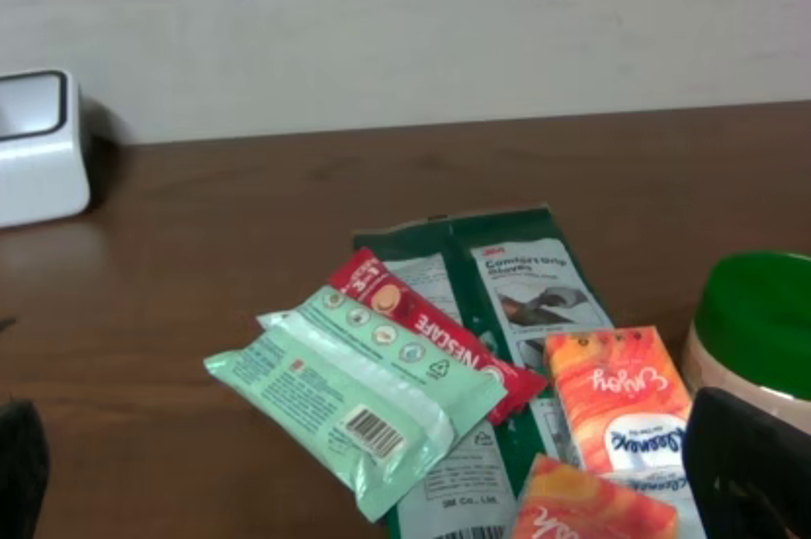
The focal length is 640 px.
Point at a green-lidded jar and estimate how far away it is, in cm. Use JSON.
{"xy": [796, 331], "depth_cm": 24.0}
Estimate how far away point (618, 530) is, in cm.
21.3
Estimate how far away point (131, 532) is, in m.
0.266
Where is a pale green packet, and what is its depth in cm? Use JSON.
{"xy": [366, 391], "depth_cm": 29.3}
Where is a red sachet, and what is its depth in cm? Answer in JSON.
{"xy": [362, 280], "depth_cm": 38.2}
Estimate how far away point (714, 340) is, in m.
0.263
